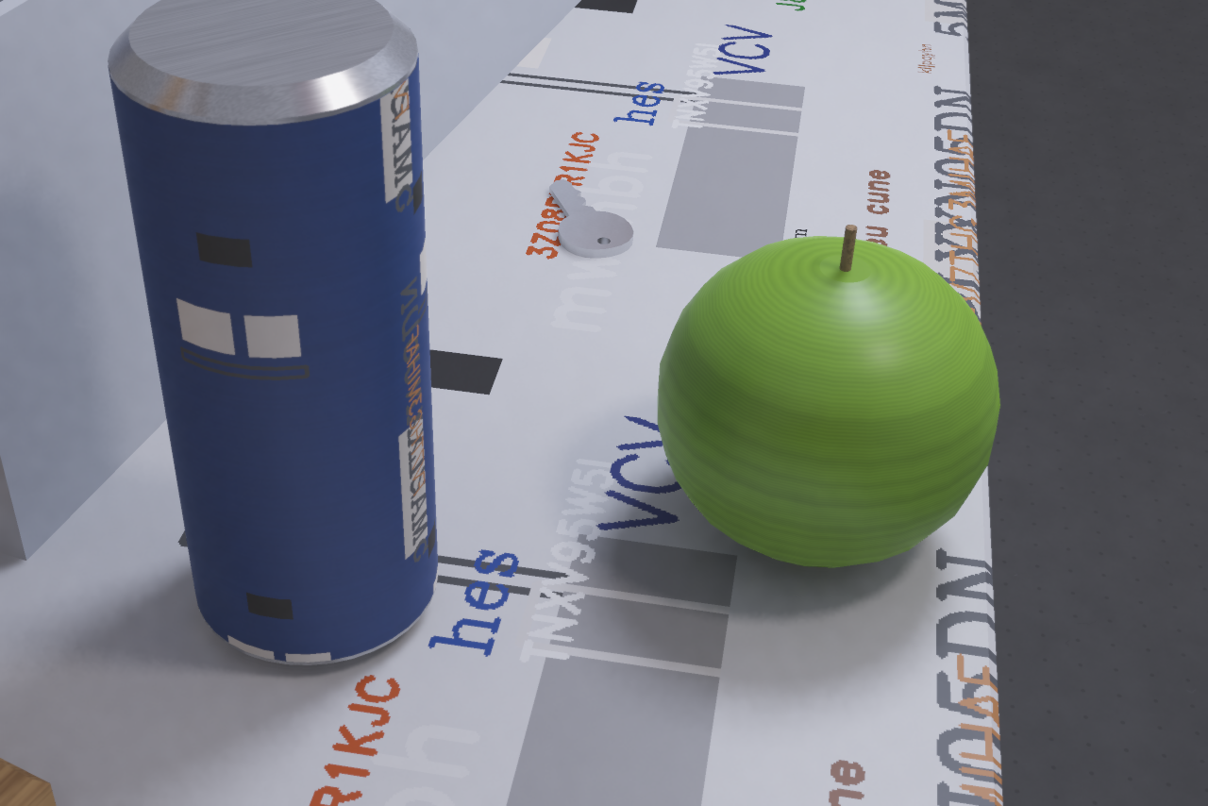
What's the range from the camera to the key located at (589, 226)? 480 mm
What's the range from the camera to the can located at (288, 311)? 278 mm
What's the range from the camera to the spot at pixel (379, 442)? 305 mm
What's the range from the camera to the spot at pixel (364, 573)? 321 mm
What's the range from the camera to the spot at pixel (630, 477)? 390 mm
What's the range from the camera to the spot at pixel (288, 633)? 325 mm
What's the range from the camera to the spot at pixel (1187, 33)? 2127 mm
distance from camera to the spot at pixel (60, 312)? 349 mm
